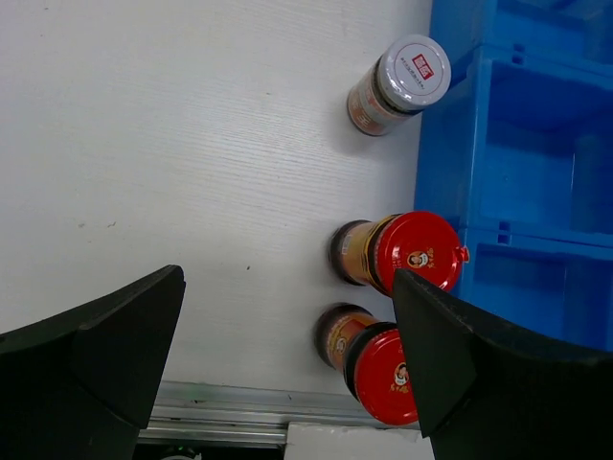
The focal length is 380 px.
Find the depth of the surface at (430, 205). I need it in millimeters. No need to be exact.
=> around 366 mm
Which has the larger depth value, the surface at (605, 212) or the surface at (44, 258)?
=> the surface at (605, 212)
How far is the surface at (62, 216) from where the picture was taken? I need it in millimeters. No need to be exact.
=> around 339 mm
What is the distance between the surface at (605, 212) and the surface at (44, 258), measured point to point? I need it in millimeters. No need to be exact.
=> around 569 mm
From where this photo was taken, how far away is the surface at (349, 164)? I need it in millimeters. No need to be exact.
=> around 396 mm
